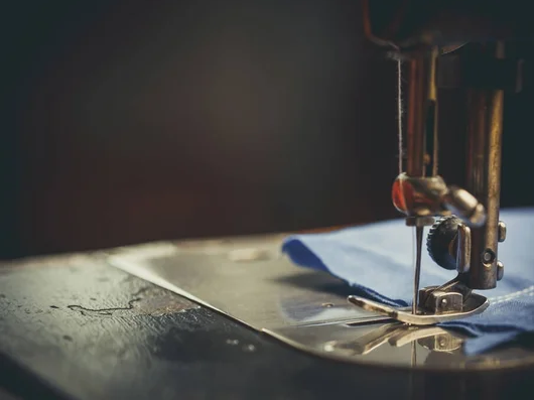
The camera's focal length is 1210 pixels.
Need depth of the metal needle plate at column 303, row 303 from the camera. Its depth is about 286 mm.
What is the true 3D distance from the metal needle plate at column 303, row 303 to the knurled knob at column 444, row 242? Looks like 41 mm.
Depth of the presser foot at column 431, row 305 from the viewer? The presser foot at column 431, row 305 sits about 267 mm away.
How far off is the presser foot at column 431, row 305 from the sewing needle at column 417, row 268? Around 11 mm, point to point.
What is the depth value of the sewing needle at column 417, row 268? Roughly 262 mm from the viewpoint.
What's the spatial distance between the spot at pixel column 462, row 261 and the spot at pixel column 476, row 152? Close to 24 mm.
